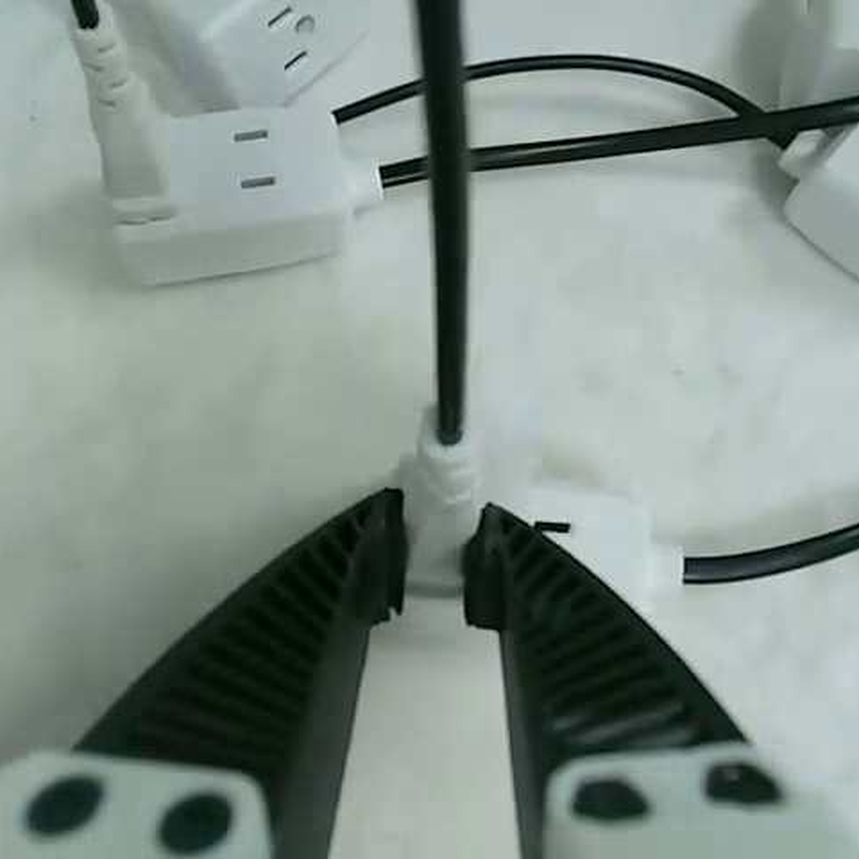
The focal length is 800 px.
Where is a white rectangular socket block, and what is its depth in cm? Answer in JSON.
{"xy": [260, 179], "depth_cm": 17.2}
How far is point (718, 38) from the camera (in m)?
0.193
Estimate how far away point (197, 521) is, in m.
0.163
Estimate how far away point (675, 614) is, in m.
0.159
